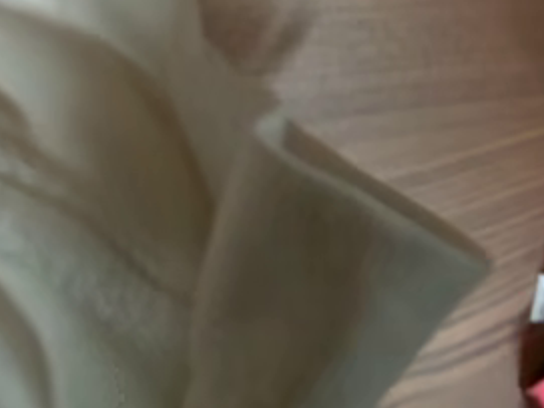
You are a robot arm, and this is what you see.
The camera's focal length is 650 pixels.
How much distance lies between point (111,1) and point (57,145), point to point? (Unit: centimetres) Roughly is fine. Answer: About 5 centimetres.
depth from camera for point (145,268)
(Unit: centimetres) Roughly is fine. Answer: About 18 centimetres.
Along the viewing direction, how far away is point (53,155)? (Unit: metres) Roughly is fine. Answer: About 0.18 metres.
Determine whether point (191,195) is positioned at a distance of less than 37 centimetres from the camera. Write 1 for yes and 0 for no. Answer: 1
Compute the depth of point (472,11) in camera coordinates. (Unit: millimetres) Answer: About 341 millimetres.
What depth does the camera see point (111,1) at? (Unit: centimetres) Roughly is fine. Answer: About 20 centimetres.
